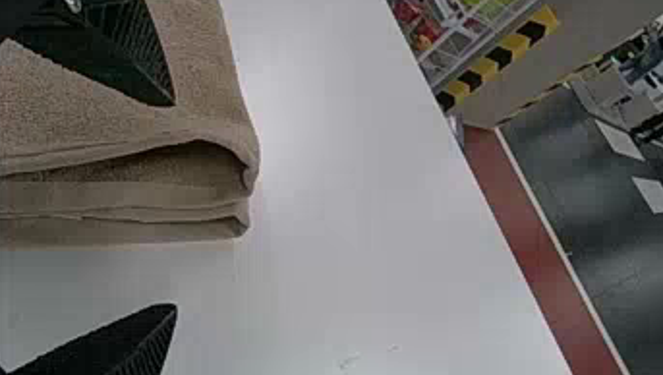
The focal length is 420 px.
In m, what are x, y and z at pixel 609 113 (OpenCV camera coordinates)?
(4.401, -1.174, 6.550)

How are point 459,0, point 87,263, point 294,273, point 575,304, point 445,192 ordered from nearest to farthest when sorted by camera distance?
point 87,263, point 294,273, point 445,192, point 459,0, point 575,304

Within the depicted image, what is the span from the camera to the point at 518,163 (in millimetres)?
3247

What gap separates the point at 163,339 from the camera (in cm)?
16.8

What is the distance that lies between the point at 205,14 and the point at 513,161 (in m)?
3.223

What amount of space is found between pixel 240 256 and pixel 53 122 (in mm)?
133

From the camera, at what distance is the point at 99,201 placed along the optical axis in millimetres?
230

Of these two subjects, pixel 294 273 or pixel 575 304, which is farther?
pixel 575 304

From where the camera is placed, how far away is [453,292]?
0.408m

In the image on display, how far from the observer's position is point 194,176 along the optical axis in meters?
0.271

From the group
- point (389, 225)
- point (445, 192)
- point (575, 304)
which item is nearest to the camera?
point (389, 225)

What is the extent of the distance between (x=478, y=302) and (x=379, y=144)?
19.7 centimetres

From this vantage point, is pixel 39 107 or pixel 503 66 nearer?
pixel 39 107

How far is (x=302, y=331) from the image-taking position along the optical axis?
0.927 feet

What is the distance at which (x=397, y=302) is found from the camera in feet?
1.162

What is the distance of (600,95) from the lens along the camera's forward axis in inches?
240.19

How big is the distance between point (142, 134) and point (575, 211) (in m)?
3.925

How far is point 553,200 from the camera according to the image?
3.317 m

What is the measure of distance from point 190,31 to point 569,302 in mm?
2869

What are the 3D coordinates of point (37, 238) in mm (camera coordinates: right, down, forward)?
(-148, 26, 212)

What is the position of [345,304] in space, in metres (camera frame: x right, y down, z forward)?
(0.010, 0.090, 0.318)

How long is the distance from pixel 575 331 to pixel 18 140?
2.860 m

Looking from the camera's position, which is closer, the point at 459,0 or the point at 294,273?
the point at 294,273
